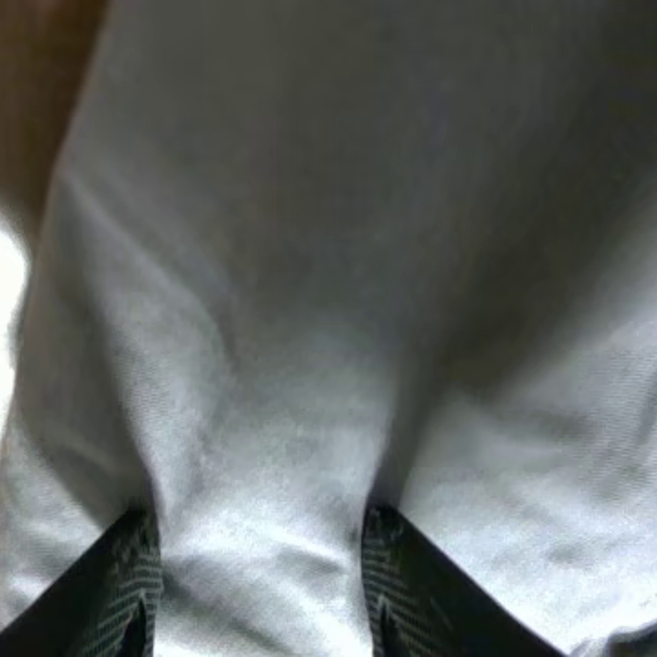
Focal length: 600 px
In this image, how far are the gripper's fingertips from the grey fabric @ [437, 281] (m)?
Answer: 0.052
